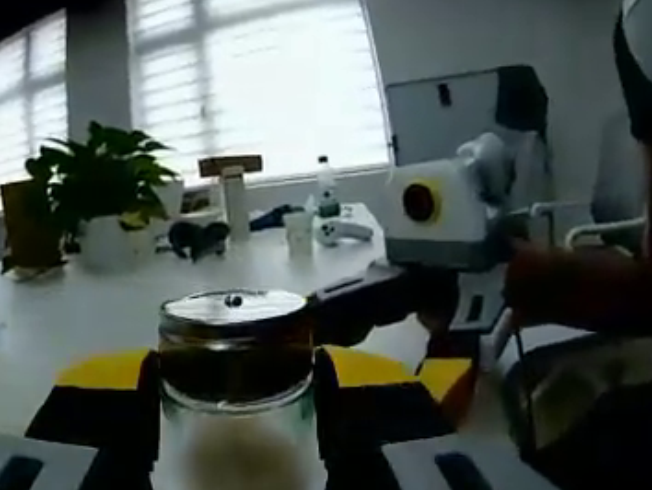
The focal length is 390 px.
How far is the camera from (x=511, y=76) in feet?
6.117

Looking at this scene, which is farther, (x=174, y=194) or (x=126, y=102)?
(x=126, y=102)

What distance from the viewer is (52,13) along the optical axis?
2292 mm

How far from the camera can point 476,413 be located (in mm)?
231

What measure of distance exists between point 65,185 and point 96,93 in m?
2.197

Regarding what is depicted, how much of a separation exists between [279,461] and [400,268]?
6.38 inches

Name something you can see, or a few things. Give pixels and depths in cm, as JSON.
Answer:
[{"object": "seasoning bottle", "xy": [236, 417], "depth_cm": 9.7}]

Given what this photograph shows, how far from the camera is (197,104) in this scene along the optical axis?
92.96 inches

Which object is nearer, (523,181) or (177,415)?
(177,415)

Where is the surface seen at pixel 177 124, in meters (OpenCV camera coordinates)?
(-0.999, -0.815, 2.401)

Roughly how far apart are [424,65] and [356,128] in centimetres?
57.7

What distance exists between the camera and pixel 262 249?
95.5cm

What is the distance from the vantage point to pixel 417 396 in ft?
0.275

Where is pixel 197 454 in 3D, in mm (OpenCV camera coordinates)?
(-33, 63, 98)

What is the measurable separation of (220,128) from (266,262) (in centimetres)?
185.5

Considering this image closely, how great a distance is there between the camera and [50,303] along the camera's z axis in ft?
1.765

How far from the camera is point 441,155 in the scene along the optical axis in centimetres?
199.8

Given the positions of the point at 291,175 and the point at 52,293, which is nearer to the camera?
the point at 52,293
